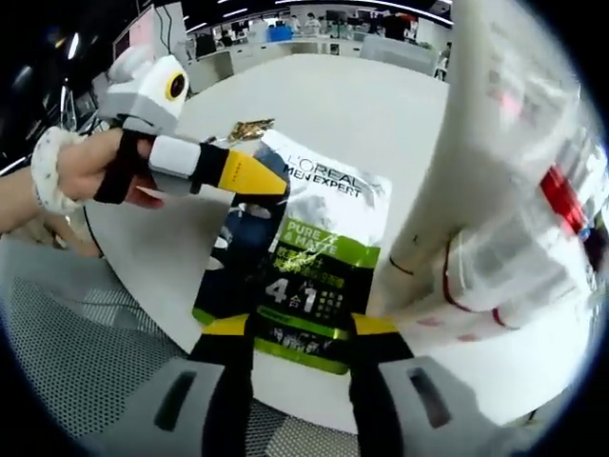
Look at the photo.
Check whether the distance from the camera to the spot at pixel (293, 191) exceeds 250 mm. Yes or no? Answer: no
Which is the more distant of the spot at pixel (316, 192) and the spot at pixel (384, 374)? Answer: the spot at pixel (316, 192)
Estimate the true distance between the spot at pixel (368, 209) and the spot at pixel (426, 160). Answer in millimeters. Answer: approx. 149 mm
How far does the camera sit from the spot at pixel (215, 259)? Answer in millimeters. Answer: approx. 129 mm
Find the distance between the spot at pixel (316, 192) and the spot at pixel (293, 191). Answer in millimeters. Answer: approx. 17 mm
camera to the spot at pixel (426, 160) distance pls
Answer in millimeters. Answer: approx. 212 mm
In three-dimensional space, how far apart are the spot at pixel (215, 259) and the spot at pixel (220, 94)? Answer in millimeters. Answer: approx. 482 mm
